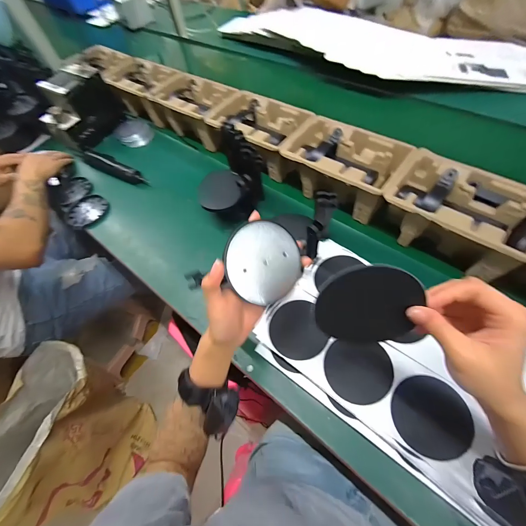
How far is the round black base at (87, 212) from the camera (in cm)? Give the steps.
Opposite edges: (69, 225), (106, 200)
Real size: about 11.2 cm
Apparent size = sqrt((106 - 69)^2 + (225 - 200)^2) = 45 px
Focal length: about 260 px
Depth = focal length * real size / apparent size = 260 * 11.2 / 45 = 64.7 cm
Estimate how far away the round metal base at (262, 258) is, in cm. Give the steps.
Opposite edges: (262, 220), (263, 307)
Real size: about 10.2 cm
Apparent size = sqrt((263 - 262)^2 + (307 - 220)^2) = 87 px
Depth = focal length * real size / apparent size = 260 * 10.2 / 87 = 30.5 cm
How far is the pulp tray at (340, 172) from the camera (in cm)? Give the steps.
Opposite edges: (279, 150), (382, 199)
Real size: about 23.9 cm
Apparent size = sqrt((382 - 279)^2 + (199 - 150)^2) = 114 px
Depth = focal length * real size / apparent size = 260 * 23.9 / 114 = 54.5 cm
